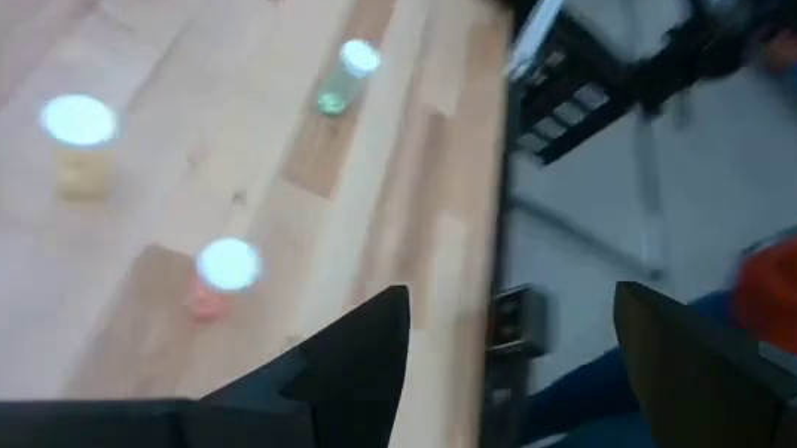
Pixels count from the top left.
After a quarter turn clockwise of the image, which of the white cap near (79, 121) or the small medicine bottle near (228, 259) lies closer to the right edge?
the white cap
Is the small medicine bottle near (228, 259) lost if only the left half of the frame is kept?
no
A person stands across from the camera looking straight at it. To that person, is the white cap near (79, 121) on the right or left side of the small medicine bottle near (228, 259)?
right
